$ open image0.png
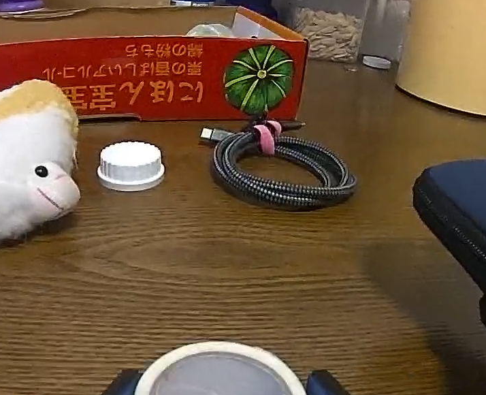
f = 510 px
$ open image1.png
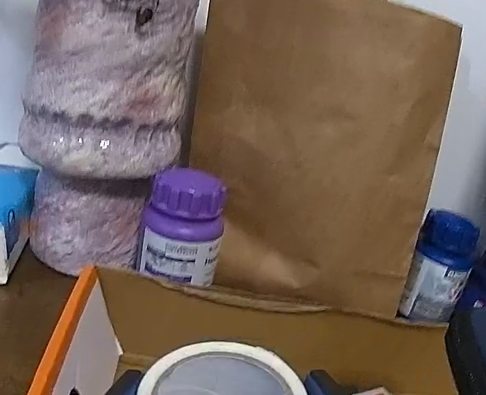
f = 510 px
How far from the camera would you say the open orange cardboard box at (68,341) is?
Around 9 inches.

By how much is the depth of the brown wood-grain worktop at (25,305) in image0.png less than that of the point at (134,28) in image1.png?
5 inches.

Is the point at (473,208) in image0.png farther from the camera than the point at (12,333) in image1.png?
No.

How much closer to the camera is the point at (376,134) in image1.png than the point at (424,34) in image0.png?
6 inches.

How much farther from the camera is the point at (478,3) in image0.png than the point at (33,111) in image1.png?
5 inches.

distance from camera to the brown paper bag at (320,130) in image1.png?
Around 15 inches.

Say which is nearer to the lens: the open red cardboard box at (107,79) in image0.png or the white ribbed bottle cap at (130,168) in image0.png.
The white ribbed bottle cap.

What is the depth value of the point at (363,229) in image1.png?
Around 16 inches.

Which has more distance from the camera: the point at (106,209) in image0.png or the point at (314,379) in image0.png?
The point at (106,209) in image0.png.

